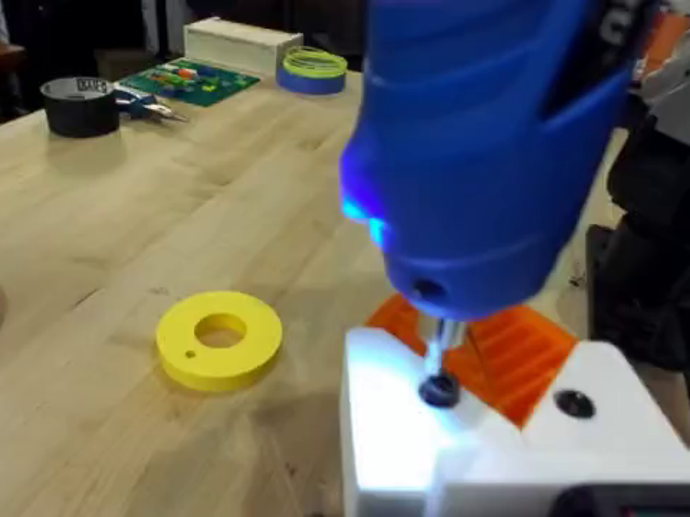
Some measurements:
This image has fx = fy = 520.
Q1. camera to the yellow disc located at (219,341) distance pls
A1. Approx. 0.381 m.

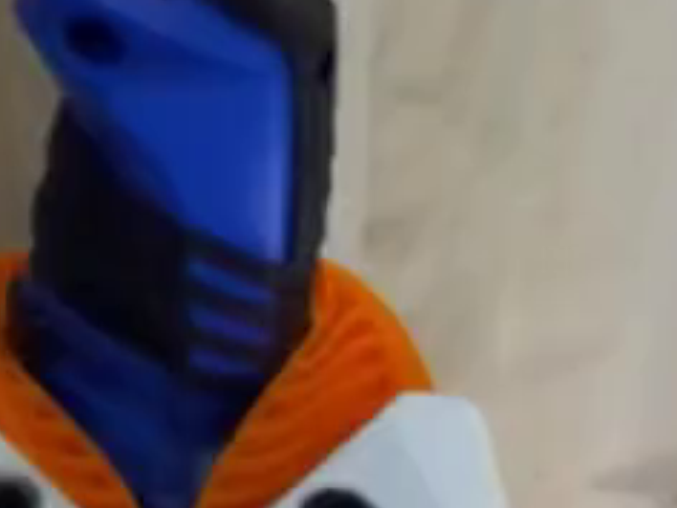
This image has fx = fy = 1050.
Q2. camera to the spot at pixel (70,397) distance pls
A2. Approx. 0.165 m.

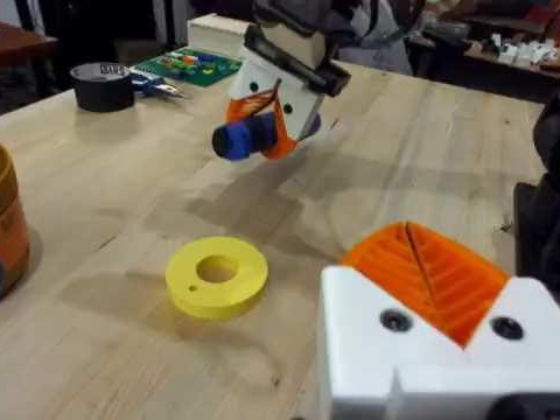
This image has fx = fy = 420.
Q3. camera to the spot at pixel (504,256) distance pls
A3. Approx. 0.443 m.

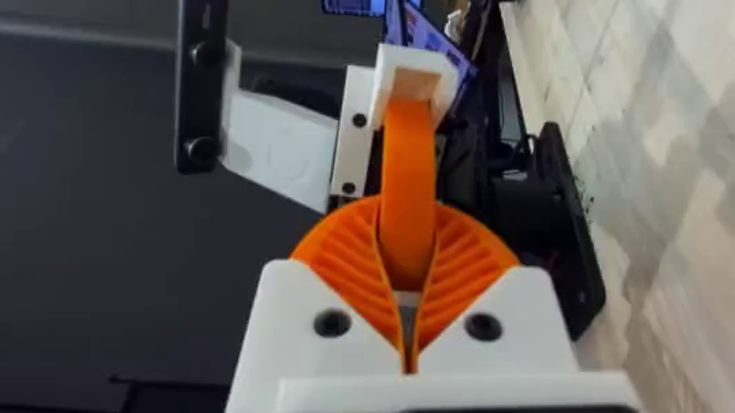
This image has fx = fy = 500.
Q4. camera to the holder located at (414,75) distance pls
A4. Approx. 0.218 m.

